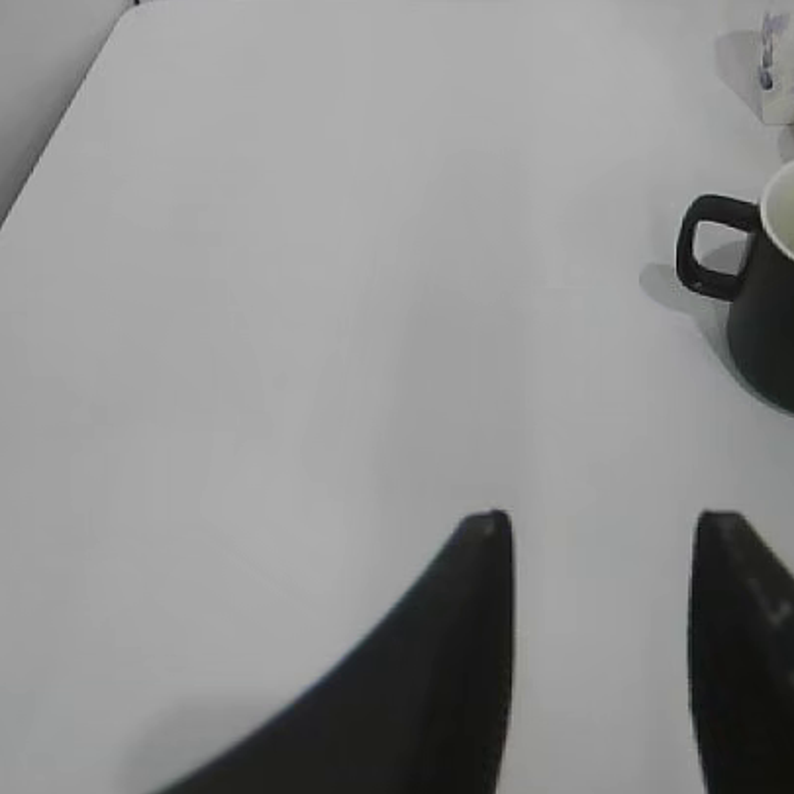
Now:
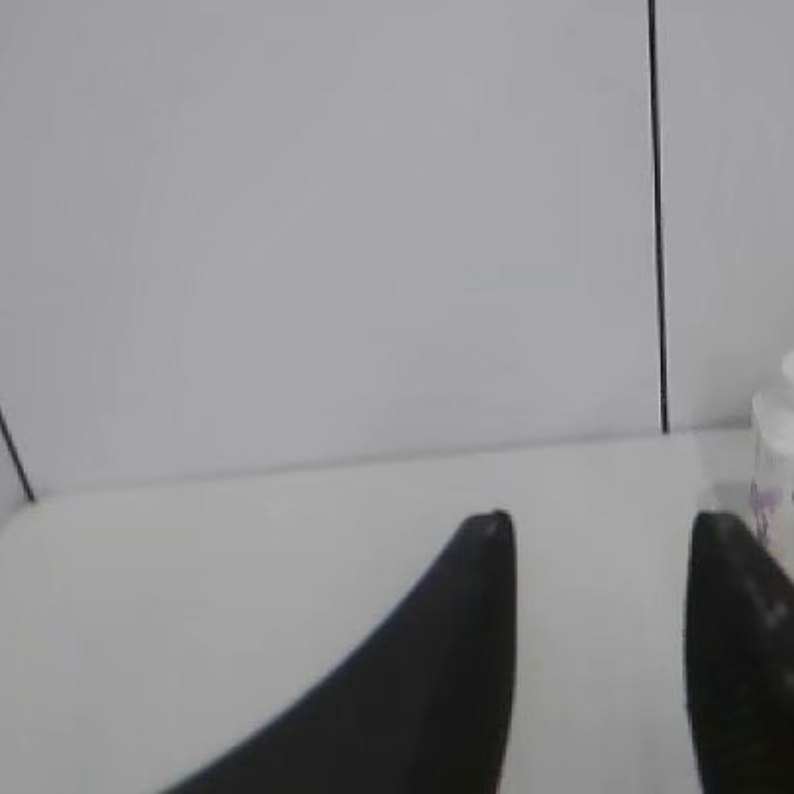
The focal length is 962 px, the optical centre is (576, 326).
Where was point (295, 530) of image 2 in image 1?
[367, 44]
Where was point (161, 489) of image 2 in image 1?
[246, 4]
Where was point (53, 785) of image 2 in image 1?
[203, 200]
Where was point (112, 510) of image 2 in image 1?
[207, 18]
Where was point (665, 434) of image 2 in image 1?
out of view
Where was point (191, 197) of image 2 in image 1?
out of view
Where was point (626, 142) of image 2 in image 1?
out of view
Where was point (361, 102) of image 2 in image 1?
out of view
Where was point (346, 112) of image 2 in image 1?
out of view
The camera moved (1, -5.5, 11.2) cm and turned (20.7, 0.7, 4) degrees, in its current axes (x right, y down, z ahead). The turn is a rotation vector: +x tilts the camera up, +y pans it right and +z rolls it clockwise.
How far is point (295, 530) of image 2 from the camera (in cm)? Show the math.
Same point in image 1: (367, 44)
Lens distortion: small
Corrected for the turn = (367, 44) rotated by (-20.7, -0.7, -4) degrees = (356, 414)
Parallax in y = 414 - 530 = -116 px
Pixels from centre = 414 - 326 = 88 px
Depth = (focal length * move down - pixels from centre * move ahead) / parallax = (962 * (-5.5) - 88 * 11.2) / (-116) = (-5291 - 985.6) / (-116) = -6276.6 / (-116) = 54.1 cm
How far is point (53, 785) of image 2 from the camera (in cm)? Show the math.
Same point in image 1: (203, 200)
Lens distortion: small
Corrected for the turn = (203, 200) rotated by (-20.7, -0.7, -4) degrees = (185, 580)
Parallax in y = 580 - 785 = -205 px
Pixels from centre = 580 - 326 = 254 px
Depth = (focal length * move down - pixels from centre * move ahead) / parallax = (962 * (-5.5) - 254 * 11.2) / (-205) = (-5291 - 2844.8) / (-205) = -8135.8 / (-205) = 39.7 cm
